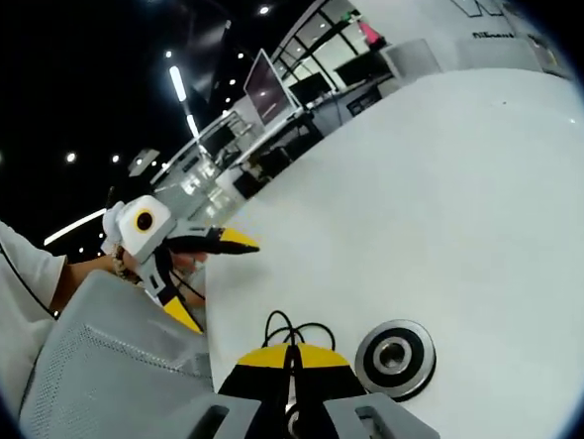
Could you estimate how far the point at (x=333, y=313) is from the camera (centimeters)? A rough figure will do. The point at (x=333, y=313) appears at a camera distance of 14 cm.
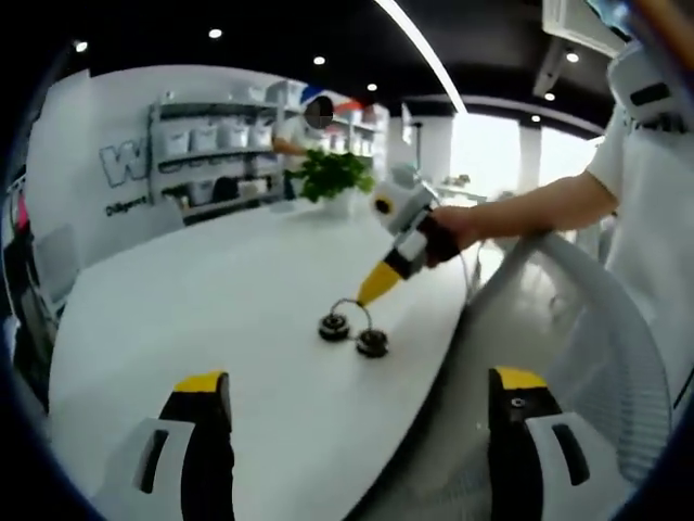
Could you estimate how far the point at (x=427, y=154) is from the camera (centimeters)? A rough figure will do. The point at (x=427, y=154) appears at a camera distance of 480 cm.
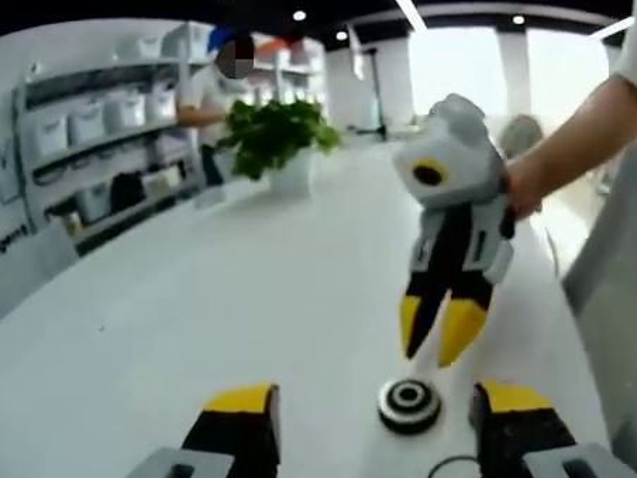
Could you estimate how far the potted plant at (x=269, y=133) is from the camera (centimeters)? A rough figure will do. The potted plant at (x=269, y=133) appears at a camera distance of 77 cm.
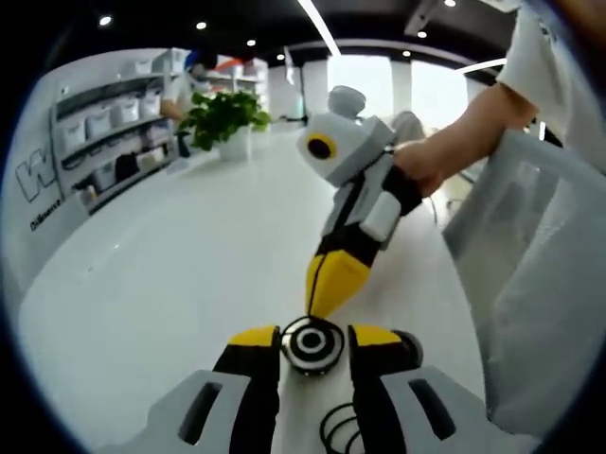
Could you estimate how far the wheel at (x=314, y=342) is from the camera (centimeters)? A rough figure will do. The wheel at (x=314, y=342) appears at a camera distance of 12 cm.
